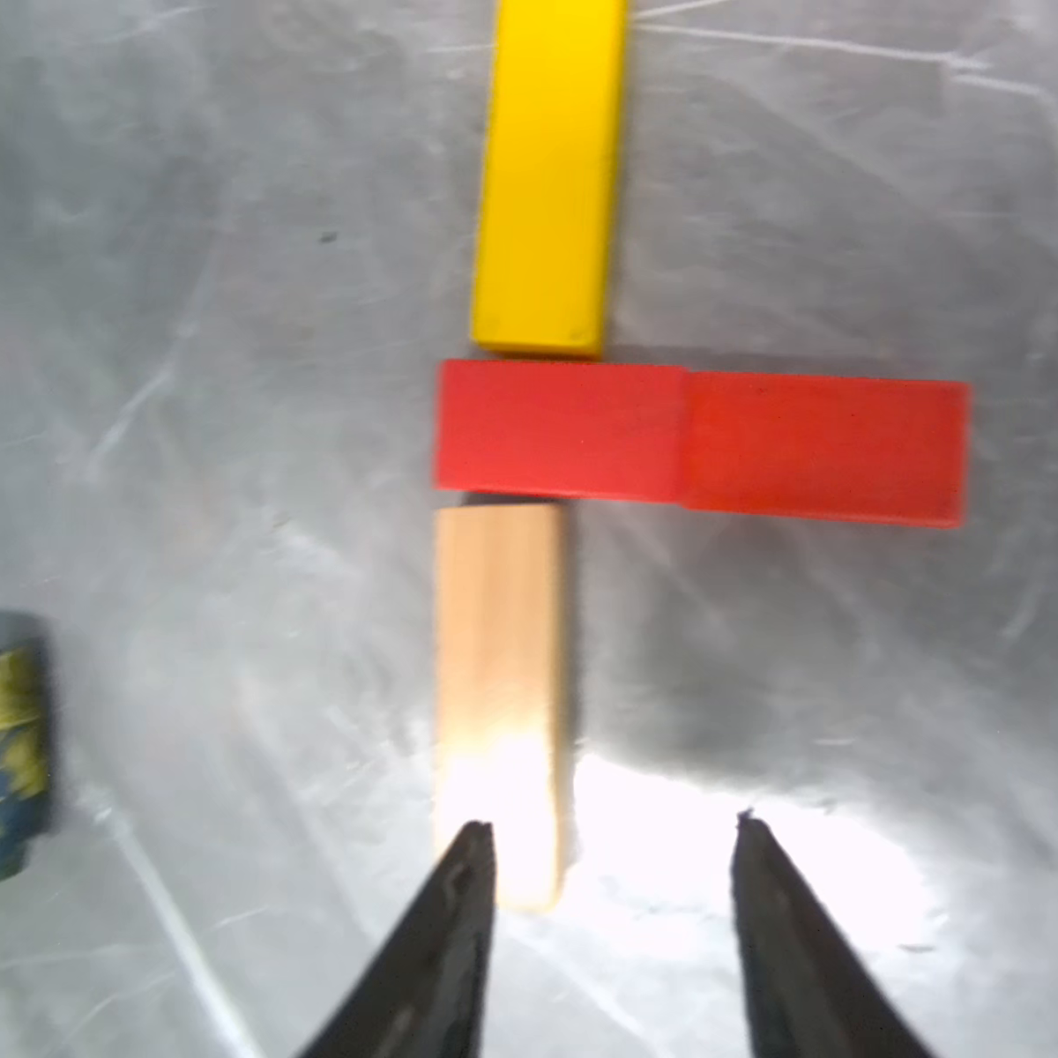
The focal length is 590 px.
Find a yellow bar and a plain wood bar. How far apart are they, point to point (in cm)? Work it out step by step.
Yellow bar: at (549, 174), depth ≈ 13.9 cm
Plain wood bar: at (496, 676), depth ≈ 14.0 cm
Offset across the image ≈ 11.1 cm
Depth offset = 14.0 - 13.9 = 0.1 cm
Total distance = √(offset across the image² + depth offset²) = √(11.1² + 0.1²) = 11.1 cm
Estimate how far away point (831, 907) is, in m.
0.14
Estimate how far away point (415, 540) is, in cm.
15.8
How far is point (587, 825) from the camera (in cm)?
15.1
